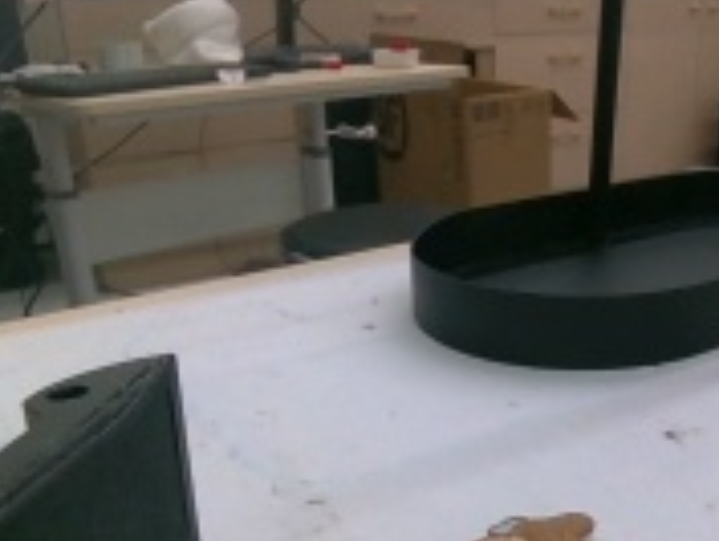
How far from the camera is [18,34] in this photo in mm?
1737

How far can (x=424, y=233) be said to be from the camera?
413 mm

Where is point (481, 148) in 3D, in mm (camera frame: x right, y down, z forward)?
(329, -319, 2339)

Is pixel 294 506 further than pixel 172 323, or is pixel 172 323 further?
pixel 172 323

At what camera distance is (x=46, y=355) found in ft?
1.253

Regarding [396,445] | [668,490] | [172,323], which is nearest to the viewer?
[668,490]

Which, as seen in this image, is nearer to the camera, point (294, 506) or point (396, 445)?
point (294, 506)

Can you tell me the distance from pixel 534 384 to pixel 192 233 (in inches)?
70.02

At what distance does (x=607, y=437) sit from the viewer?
0.890 feet

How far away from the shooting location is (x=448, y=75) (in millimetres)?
1812

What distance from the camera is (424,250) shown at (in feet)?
1.355

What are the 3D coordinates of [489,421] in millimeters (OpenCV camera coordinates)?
(44, 50, 289)

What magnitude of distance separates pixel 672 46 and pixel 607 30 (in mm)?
2982

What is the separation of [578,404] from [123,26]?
2227 mm

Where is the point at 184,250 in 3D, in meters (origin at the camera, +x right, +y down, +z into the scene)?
(-0.407, -0.043, 2.254)

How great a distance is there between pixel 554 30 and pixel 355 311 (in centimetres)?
268.1

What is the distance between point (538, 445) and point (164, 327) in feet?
0.644

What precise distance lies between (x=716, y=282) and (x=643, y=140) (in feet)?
10.066

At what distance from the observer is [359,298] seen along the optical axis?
42.4 cm

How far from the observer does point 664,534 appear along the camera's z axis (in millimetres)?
216

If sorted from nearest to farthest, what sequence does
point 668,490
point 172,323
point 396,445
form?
point 668,490 < point 396,445 < point 172,323

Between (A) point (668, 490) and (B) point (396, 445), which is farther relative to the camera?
(B) point (396, 445)

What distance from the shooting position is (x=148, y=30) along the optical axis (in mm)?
1886
